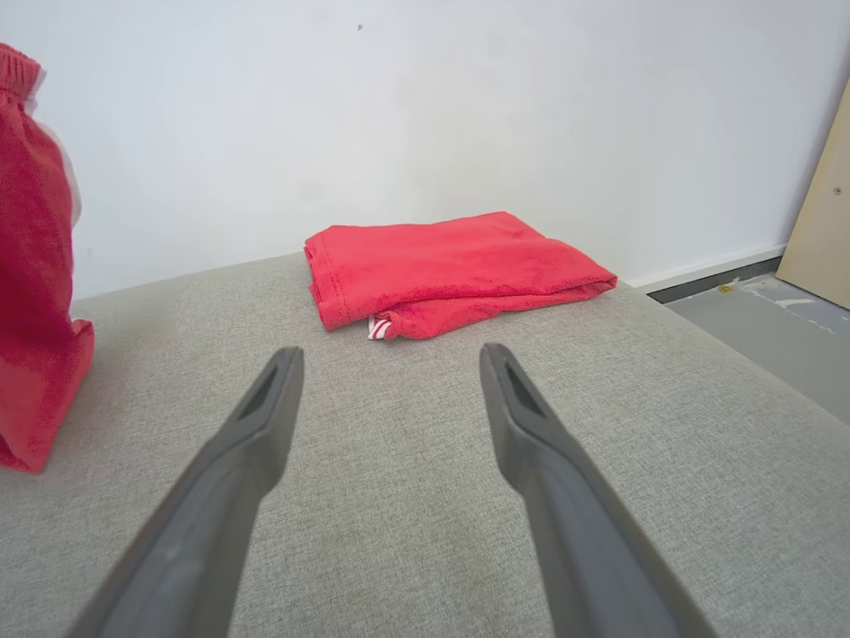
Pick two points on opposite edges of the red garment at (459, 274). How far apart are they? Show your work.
Physical span ≈ 21.3 cm
Opposite edges: (310, 287), (596, 264)
Span in the image = √((596 − 310)² + (287 − 264)²) = 287 px
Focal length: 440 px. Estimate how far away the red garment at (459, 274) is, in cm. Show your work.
Distance from the camera = focal length × physical span ÷ span in the image = 440 × 21.3 ÷ 287 = 32.7 cm
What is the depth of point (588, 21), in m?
0.579
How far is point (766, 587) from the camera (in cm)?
16.1
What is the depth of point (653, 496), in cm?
19.4
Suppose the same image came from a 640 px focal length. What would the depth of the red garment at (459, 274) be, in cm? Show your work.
Distance from the camera = focal length × physical span ÷ span in the image = 640 × 21.3 ÷ 287 = 47.5 cm
